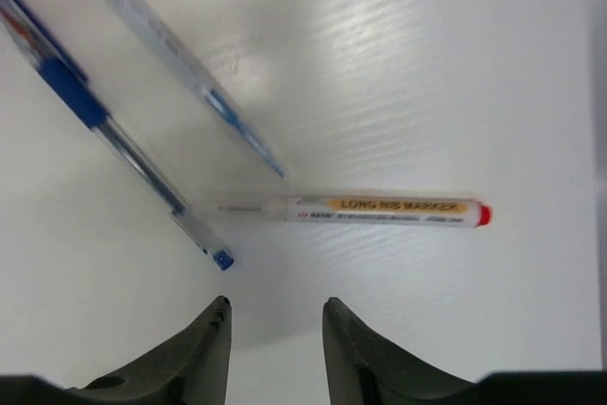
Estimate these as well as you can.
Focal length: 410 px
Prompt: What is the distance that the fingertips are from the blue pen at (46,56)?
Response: 0.131 m.

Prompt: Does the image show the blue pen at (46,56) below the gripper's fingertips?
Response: No.

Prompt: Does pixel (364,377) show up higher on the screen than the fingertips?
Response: No.

